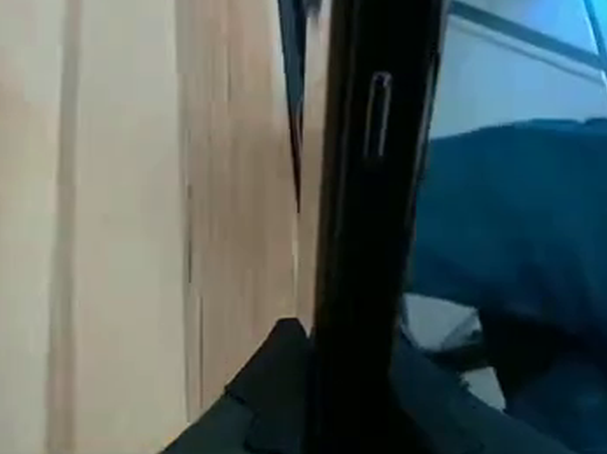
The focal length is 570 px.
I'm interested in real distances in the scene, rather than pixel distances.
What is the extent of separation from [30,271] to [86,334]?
26mm

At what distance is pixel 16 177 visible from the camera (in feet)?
0.589

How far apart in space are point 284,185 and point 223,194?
0.092ft

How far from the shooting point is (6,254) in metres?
0.169

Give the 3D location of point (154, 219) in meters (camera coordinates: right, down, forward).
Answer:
(-0.052, -0.003, 0.198)

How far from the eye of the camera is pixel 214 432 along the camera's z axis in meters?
0.063

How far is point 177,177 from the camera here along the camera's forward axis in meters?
0.209

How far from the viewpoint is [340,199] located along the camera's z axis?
0.211 feet

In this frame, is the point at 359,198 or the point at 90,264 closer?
the point at 359,198

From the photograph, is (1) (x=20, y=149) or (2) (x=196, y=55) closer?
(1) (x=20, y=149)

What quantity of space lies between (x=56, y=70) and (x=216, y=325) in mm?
107

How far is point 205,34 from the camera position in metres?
0.240

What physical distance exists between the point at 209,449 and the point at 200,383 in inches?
5.10

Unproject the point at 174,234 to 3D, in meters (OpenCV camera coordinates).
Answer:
(-0.046, 0.003, 0.199)

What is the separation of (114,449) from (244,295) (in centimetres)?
6.7

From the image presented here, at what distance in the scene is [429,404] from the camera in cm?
7.1

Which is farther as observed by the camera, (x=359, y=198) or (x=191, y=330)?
(x=191, y=330)

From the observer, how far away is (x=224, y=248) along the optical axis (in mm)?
207

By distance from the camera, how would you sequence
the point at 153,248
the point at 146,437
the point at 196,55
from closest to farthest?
the point at 146,437 → the point at 153,248 → the point at 196,55

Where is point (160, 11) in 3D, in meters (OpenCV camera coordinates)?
(-0.059, -0.088, 0.233)

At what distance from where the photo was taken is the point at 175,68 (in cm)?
22.6

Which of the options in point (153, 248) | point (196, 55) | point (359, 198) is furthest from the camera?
point (196, 55)

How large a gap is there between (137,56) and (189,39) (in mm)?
26
